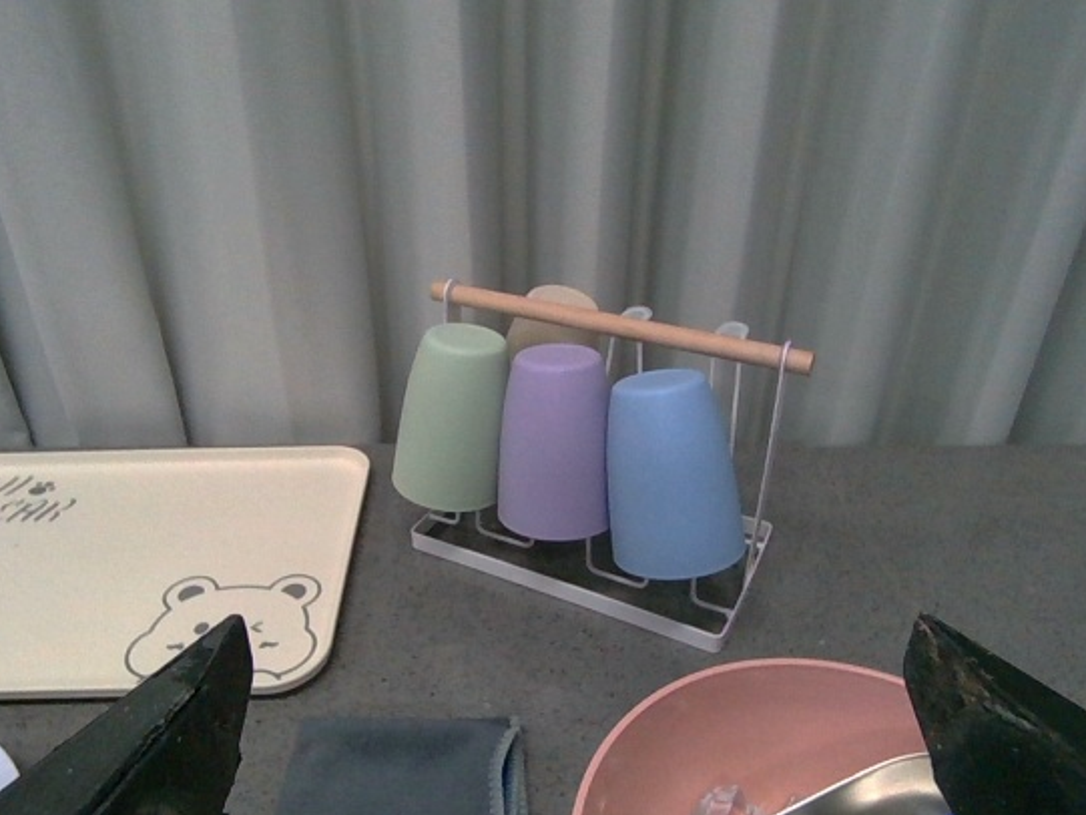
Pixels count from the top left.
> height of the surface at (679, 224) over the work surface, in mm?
183
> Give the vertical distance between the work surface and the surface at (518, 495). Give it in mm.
80
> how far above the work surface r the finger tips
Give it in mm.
280
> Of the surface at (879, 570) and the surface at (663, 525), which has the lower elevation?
surface at (879, 570)
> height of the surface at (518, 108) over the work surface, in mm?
271
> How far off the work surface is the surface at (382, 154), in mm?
242
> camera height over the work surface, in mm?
351
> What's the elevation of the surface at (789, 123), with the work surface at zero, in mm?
260
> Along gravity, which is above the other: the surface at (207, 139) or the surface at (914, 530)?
surface at (207, 139)
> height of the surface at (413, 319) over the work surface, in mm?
110
